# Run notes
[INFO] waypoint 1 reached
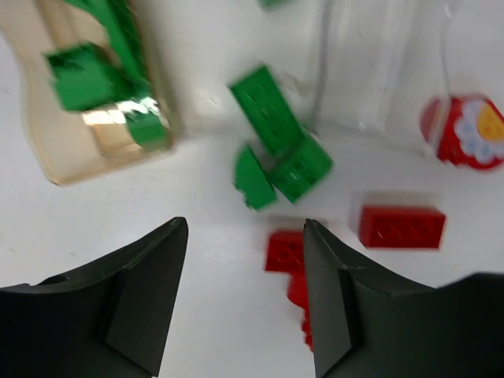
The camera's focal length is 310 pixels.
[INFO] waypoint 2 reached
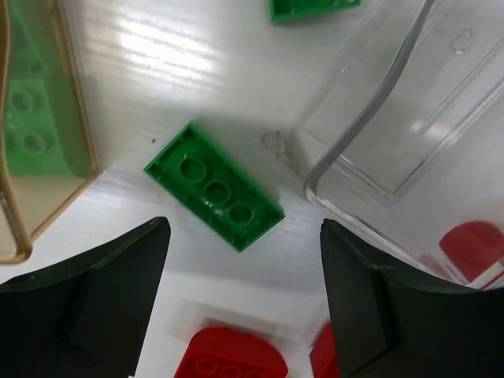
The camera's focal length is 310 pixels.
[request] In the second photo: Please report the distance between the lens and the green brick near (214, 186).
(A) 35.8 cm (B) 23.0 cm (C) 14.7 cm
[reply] (C)
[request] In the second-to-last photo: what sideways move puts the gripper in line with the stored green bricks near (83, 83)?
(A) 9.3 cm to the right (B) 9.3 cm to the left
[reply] (B)
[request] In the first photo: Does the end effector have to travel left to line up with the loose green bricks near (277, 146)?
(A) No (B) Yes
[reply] (A)
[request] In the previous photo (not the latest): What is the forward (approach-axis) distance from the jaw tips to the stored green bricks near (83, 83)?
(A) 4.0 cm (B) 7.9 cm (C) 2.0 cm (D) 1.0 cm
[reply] (B)
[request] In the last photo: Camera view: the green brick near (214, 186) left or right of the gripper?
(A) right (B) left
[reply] (B)
